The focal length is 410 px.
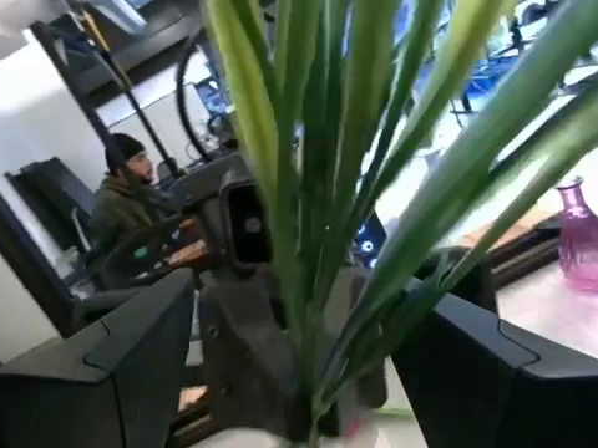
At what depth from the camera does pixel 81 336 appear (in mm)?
64

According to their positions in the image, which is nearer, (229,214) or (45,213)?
(229,214)

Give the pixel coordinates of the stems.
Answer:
(334,187)

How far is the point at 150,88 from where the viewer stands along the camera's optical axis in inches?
175.47

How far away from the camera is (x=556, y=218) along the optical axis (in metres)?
0.708

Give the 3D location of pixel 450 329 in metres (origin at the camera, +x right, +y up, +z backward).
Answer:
(0.028, -0.019, -0.078)

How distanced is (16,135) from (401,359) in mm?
5024

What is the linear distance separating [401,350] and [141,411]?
0.058 metres

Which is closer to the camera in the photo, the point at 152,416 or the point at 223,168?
the point at 152,416

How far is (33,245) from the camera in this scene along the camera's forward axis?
50.8 cm

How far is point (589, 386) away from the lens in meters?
0.053

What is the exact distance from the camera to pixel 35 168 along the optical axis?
12.883 feet

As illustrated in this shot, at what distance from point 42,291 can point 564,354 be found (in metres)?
0.596

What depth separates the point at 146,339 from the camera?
6.6cm

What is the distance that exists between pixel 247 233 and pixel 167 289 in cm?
11.2

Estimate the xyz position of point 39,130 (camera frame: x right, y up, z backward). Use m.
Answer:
(-2.811, 1.021, -4.085)

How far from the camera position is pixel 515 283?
0.644 metres
